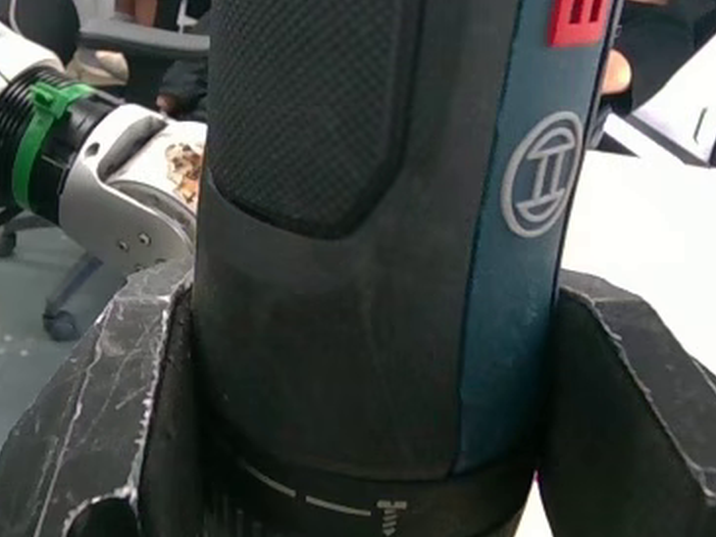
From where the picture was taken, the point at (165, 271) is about 88 mm away.
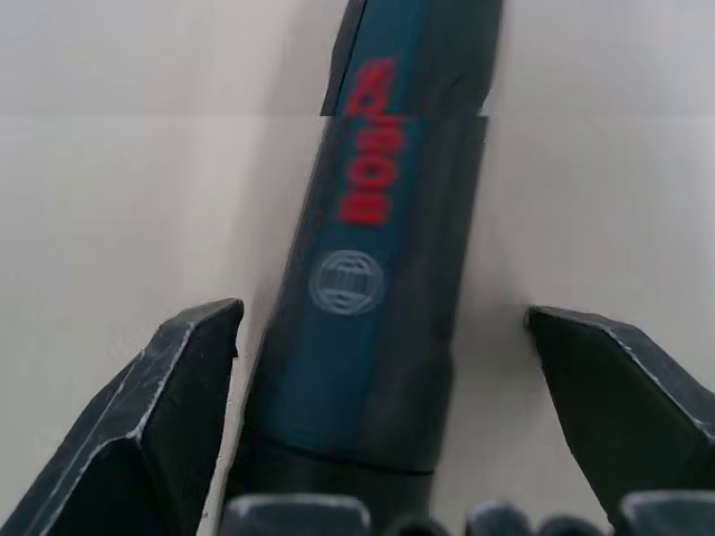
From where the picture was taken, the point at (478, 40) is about 101 mm away.
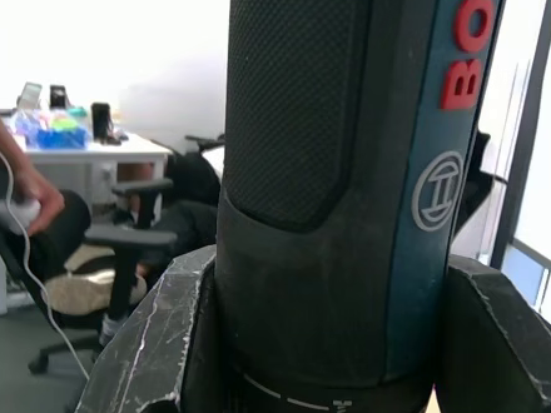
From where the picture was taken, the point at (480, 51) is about 60 mm away.
